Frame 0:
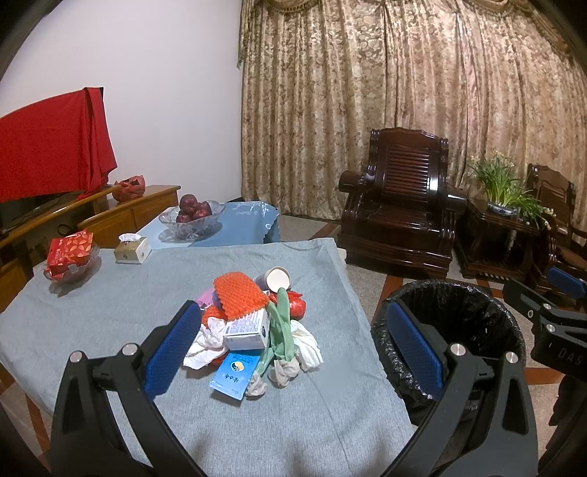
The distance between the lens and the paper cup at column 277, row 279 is 0.43 m.
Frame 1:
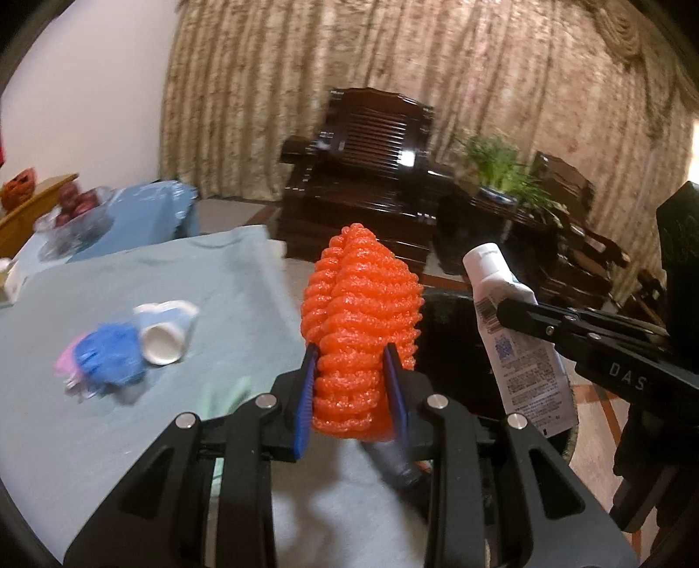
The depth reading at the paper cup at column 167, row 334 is 0.23 m.
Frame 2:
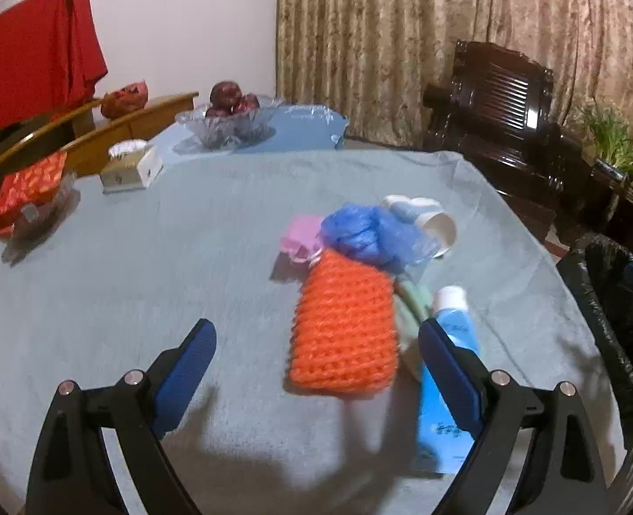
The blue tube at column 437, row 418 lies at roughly 0.12 m from the camera.
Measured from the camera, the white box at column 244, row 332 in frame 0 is 0.29 m away.
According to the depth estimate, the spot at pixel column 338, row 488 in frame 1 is 0.18 m from the camera.
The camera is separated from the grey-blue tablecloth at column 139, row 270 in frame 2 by 0.27 m.
